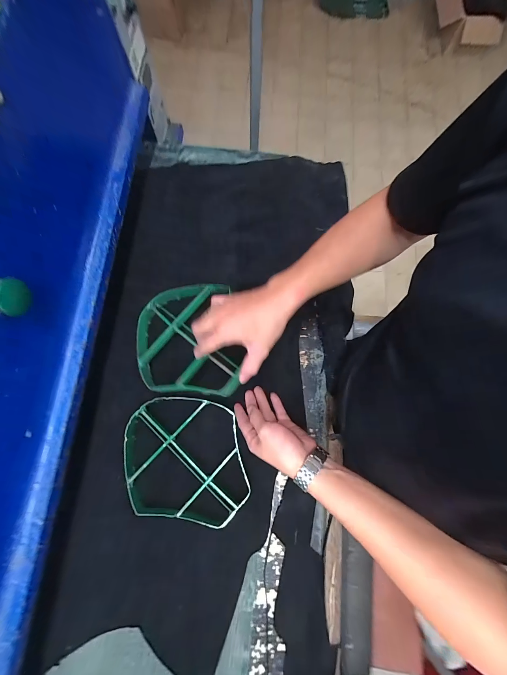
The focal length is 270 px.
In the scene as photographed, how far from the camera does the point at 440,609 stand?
25.1 centimetres

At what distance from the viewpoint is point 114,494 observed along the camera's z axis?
447mm

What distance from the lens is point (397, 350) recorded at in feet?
0.91

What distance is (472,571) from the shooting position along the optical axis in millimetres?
258

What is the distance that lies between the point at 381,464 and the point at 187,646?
1.352ft

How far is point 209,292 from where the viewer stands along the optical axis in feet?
1.53

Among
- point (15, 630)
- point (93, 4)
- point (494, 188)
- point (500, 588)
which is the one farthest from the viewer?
point (93, 4)

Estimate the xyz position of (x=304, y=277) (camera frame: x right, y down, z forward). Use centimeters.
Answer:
(7.1, -8.2, 36.5)

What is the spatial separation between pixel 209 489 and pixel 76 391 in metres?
0.26

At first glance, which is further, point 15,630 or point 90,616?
point 90,616

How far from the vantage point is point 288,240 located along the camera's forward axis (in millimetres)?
571

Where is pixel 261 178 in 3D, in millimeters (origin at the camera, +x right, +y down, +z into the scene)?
(18, -347, 578)

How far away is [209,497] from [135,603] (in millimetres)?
180

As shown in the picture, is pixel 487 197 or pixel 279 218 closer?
pixel 487 197

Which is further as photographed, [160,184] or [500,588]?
[160,184]

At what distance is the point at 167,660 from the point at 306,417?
0.42 metres

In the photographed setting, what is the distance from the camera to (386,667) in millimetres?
1157

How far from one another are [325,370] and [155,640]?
0.51m

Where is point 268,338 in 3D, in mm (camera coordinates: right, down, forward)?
(21, 1, 379)

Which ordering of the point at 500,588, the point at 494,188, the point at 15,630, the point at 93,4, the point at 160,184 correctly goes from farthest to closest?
the point at 160,184
the point at 93,4
the point at 15,630
the point at 500,588
the point at 494,188

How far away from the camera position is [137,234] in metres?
0.53

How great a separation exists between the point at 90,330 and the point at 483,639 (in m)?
0.55

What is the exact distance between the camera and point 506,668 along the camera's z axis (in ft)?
0.72
